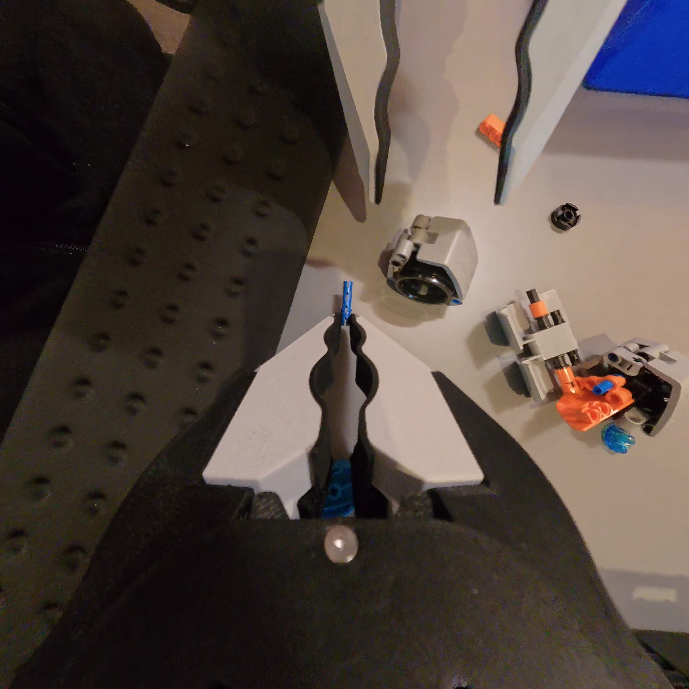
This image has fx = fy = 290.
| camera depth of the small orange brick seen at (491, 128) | 182 mm. |
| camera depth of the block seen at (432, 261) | 131 mm. |
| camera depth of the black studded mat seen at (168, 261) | 139 mm. |
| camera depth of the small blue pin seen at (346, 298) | 150 mm. |
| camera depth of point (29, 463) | 122 mm. |
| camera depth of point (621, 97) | 202 mm. |
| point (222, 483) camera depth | 63 mm. |
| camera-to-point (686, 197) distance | 197 mm. |
